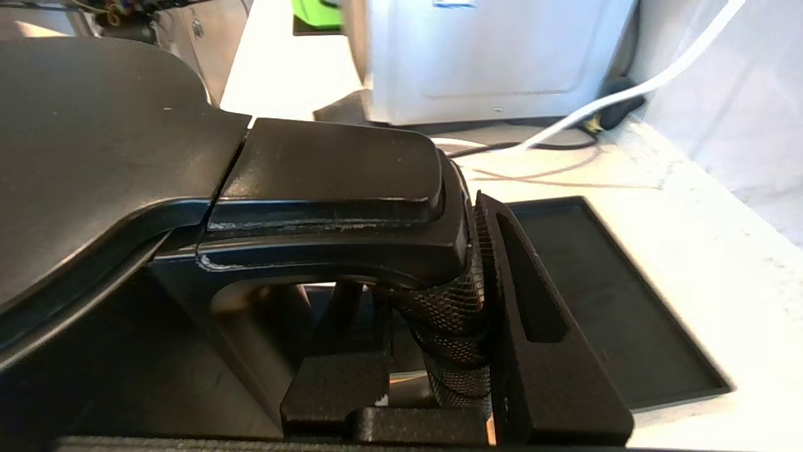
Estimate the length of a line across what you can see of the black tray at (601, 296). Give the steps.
Real size ≈ 24.7 cm
Edges: (527, 201), (683, 401)
Size in the image = √((683 − 527)² + (401 − 201)²) = 254 px
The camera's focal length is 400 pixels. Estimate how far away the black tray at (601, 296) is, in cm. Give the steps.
Depth = focal length × real size ÷ size in the image = 400 × 24.7 ÷ 254 = 38.9 cm
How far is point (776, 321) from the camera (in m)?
0.381
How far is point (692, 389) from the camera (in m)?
0.328
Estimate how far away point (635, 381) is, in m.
0.333
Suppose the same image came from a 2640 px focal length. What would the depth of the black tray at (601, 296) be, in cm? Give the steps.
Depth = focal length × real size ÷ size in the image = 2640 × 24.7 ÷ 254 = 256.7 cm
